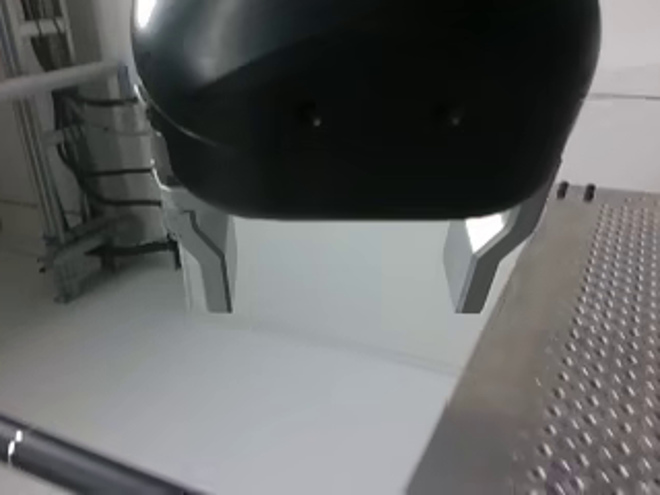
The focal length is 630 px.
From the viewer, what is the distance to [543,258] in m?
0.605

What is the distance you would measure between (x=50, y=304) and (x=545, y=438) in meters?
1.830

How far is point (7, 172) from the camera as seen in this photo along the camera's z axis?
226.5cm

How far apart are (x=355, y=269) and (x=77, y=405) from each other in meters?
0.744

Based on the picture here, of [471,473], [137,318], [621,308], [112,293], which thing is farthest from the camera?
[112,293]

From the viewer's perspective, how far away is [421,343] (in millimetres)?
1546

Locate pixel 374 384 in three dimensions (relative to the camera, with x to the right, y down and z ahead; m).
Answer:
(0.107, 0.332, 1.513)

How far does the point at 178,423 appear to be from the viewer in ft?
4.566

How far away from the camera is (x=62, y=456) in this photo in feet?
1.307

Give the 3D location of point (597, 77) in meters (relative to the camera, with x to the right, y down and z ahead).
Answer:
(0.487, -0.311, 1.188)

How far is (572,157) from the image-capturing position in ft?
4.037

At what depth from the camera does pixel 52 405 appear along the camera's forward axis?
4.792 feet

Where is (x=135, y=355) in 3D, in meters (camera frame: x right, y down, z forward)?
(-0.520, 0.289, 1.642)

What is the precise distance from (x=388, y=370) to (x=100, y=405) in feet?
2.312

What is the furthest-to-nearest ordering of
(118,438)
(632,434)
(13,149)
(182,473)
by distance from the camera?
(13,149), (118,438), (182,473), (632,434)

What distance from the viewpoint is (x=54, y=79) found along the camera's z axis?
5.373 ft

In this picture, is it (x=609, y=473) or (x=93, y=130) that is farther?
(x=93, y=130)

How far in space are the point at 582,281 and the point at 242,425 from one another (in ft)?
3.262

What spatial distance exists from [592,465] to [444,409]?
0.089 m

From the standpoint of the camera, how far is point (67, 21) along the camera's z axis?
183.3 centimetres

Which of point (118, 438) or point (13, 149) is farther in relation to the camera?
point (13, 149)

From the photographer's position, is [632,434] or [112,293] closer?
[632,434]

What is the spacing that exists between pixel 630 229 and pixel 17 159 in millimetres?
2122
